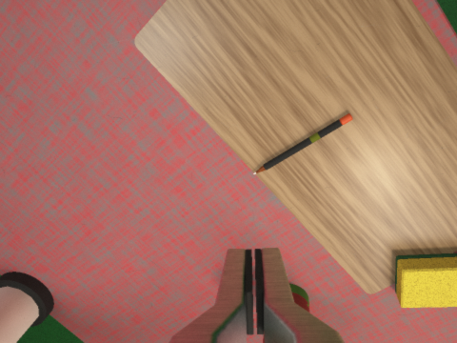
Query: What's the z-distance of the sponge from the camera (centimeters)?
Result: 37.9
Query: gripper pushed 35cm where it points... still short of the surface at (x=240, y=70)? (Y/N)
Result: N
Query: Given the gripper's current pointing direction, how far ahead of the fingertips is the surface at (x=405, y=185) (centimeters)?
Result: 23.1
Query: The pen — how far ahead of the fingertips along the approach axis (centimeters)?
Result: 23.4
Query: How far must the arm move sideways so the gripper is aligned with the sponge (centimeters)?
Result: right by 21.2
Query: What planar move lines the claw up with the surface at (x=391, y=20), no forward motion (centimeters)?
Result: right by 12.8 / up by 10.4
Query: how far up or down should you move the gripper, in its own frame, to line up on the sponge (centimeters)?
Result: down by 16.4
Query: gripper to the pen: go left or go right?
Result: right
